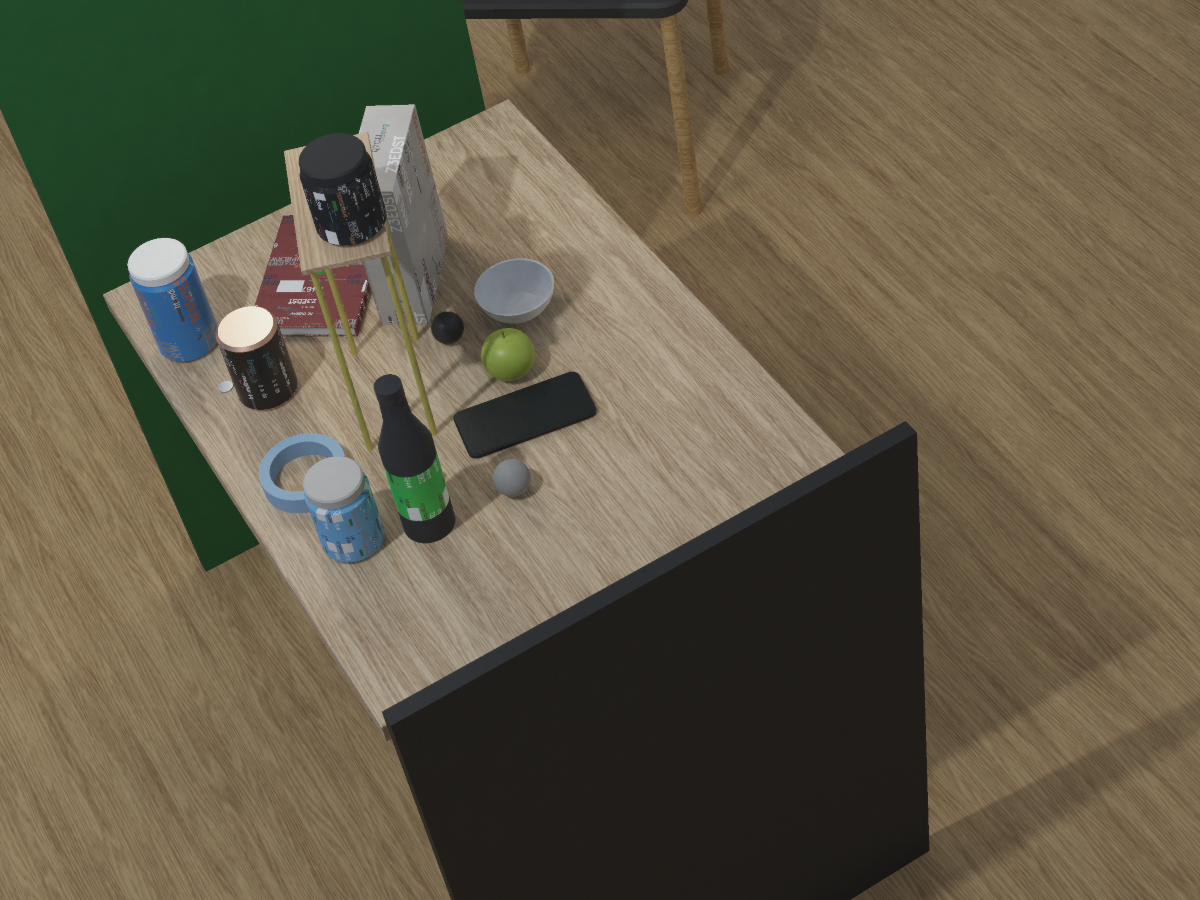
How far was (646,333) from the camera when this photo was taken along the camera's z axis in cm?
256.1

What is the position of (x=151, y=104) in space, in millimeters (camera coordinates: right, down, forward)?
(-577, -444, 2744)

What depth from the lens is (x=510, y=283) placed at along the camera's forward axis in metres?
2.63

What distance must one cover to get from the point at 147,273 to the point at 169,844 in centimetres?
91.0

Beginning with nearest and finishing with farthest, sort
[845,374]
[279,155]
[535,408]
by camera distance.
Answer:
[535,408]
[279,155]
[845,374]

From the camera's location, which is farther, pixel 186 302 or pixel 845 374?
pixel 845 374

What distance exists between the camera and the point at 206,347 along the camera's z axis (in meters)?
2.62

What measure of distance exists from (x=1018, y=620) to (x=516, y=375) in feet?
3.15

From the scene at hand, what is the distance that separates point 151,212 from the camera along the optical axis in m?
2.85

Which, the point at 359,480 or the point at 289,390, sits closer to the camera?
the point at 359,480

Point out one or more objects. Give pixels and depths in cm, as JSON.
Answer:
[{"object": "box", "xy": [405, 211], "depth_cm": 251.2}, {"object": "phone", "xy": [524, 414], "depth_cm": 248.9}]

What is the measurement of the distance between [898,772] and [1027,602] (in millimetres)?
527

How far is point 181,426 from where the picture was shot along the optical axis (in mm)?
3118

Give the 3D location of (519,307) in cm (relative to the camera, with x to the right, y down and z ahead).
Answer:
(-9.9, -17.4, 261.3)

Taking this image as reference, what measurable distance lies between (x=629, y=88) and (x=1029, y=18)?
751 millimetres

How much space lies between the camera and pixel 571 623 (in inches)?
83.17

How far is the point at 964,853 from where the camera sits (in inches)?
111.87

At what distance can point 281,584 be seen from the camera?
10.825 feet
